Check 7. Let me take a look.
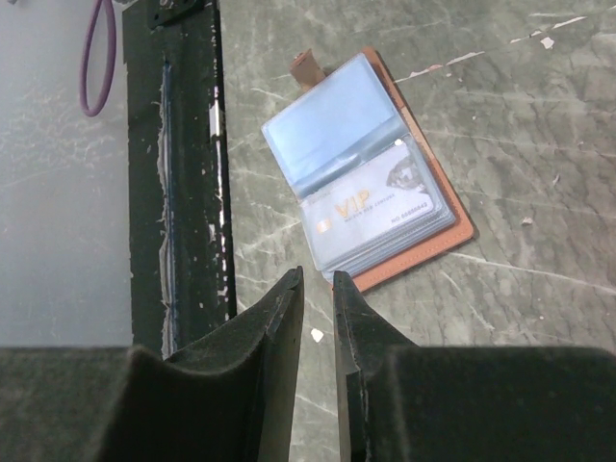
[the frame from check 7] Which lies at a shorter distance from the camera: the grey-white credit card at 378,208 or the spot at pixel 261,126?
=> The grey-white credit card at 378,208
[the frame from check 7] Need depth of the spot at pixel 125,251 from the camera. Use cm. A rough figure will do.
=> About 42 centimeters
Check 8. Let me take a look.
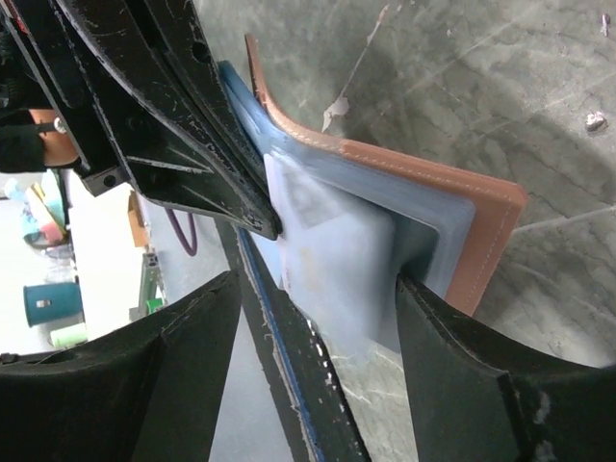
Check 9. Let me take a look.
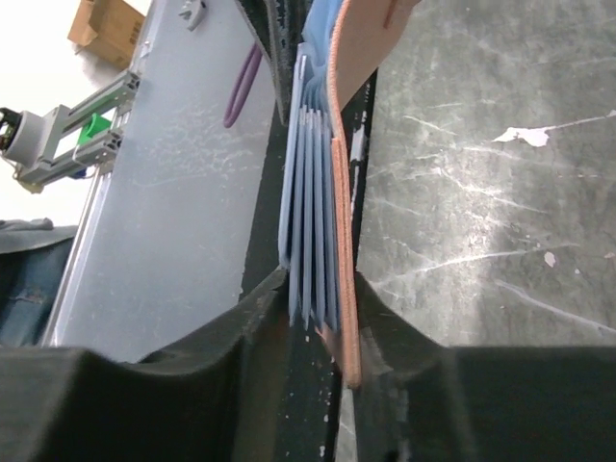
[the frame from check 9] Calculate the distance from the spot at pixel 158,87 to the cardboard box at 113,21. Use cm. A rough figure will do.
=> About 217 centimeters
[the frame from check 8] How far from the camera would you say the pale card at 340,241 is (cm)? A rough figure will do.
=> About 15 centimeters
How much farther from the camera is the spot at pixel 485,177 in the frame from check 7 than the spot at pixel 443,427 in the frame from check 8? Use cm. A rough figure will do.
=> 17 centimeters
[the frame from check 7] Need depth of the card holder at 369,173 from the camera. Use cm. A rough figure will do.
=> About 28 centimeters
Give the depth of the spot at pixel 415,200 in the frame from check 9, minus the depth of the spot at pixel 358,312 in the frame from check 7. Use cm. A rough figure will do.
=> 20 centimeters
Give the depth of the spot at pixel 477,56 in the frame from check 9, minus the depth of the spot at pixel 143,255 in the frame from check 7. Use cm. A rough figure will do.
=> -10 centimeters
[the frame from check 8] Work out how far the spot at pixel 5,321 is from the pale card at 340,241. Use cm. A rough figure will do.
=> About 308 centimeters
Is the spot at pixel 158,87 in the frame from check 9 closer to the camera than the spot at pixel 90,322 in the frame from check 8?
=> Yes
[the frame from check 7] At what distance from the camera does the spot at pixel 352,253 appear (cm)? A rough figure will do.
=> About 28 centimeters
